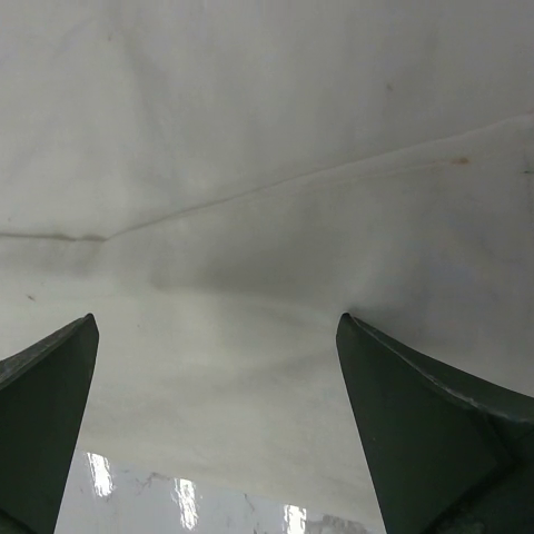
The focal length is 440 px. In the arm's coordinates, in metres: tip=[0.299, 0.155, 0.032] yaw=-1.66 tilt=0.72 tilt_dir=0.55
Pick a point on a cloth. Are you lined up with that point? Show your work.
Cloth: at (218, 177)
Where the gripper would land if lowered straight down: (245, 305)
Gap right in the image ≈ -0.010 m
Gap up in the image ≈ 0.048 m
Image right, in the arm's axes = (cos(yaw), sin(yaw)) = (cos(-1.66), sin(-1.66)) = (-0.089, -0.996)
Image up, in the arm's axes = (-sin(yaw), cos(yaw)) = (0.996, -0.089)
Move = gap right × image right + gap up × image up = -0.010 × (-0.089, -0.996) + 0.048 × (0.996, -0.089) = (0.049, 0.006) m
Target = tip + move = (0.299, 0.155) + (0.049, 0.006) = (0.348, 0.161) m
Length of the move = √(0.049² + 0.006²) = 0.049 m
Lined up (within 0.02 m)? 0.049 ≥ 0.02, so no
